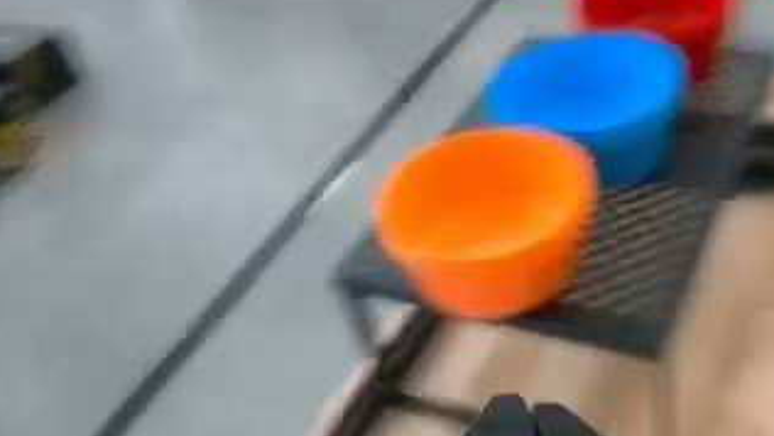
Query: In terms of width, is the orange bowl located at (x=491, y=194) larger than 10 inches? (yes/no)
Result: no
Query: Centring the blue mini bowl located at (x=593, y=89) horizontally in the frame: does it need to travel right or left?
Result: left
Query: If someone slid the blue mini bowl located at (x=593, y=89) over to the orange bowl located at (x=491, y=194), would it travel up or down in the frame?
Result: down
